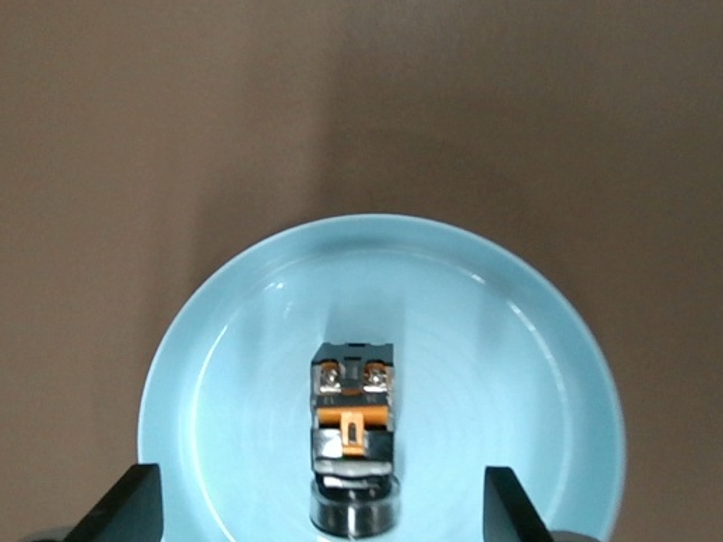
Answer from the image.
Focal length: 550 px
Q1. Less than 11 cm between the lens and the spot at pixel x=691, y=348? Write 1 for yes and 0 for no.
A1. 0

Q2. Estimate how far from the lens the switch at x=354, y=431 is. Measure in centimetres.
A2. 18.9 cm.

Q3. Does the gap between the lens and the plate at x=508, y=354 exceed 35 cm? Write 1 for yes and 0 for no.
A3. 0

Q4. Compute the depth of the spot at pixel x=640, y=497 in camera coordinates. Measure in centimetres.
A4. 22.1 cm.

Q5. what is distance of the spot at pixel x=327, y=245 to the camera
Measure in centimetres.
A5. 21.2 cm.

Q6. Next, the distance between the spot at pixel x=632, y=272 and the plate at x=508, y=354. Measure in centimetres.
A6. 5.9 cm.

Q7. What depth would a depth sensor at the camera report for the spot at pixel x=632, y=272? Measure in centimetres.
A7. 21.5 cm.

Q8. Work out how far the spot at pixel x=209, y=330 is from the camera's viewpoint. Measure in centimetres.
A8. 21.7 cm.

